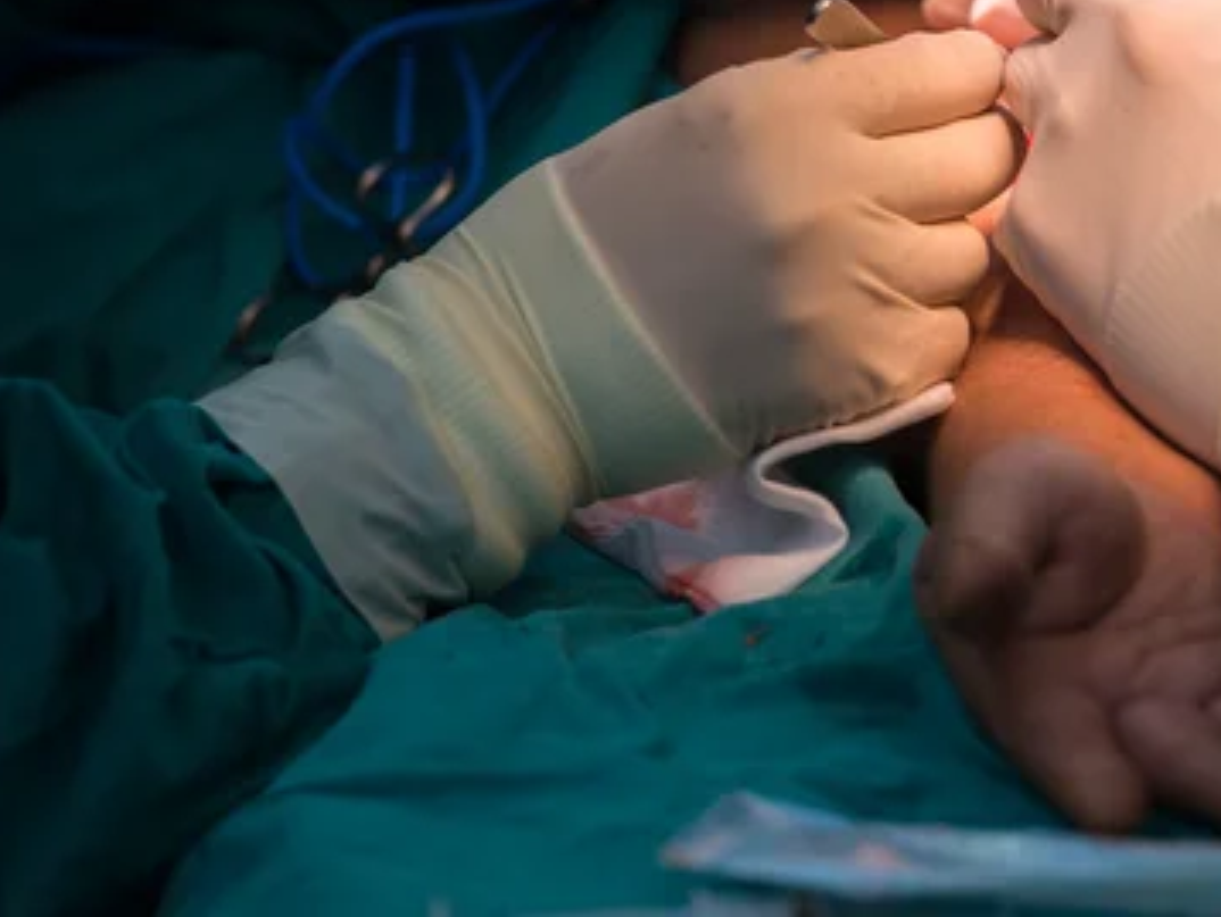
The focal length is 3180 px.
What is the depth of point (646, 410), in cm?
71.4
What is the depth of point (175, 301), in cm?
80.9
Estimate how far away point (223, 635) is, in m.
0.624
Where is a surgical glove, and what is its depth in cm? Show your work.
Pixel: (642, 315)
Edges: (295, 506), (1004, 124)
Size in pixels = √((1004 − 295)² + (506 − 124)²) = 805 px
Physical size ≈ 18.2 cm
Depth = focal length × physical size ÷ size in pixels = 3180 × 18.2 ÷ 805 = 71.9 cm
